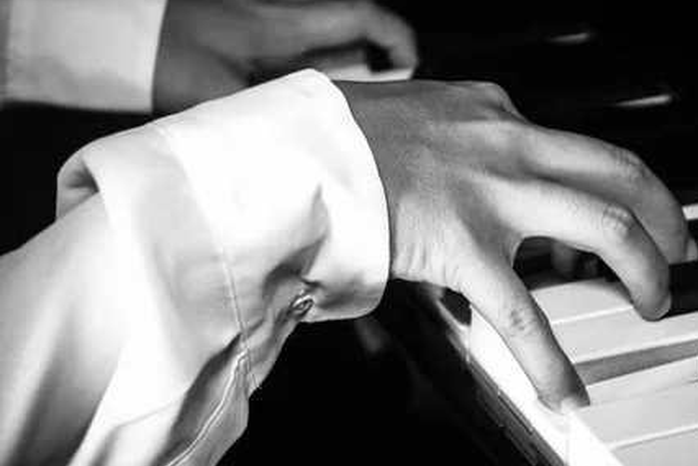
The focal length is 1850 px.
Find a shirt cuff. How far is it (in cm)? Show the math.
Location: (266, 196)
Endpoints: (102, 140), (387, 255)
Size in the image = sqrt((387 - 102)^2 + (255 - 140)^2) = 307 px
Real size: about 10.5 cm
Depth = focal length * real size / size in the image = 1850 * 10.5 / 307 = 63.3 cm
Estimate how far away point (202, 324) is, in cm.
62.7
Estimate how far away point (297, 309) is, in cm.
65.8
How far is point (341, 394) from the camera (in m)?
0.707
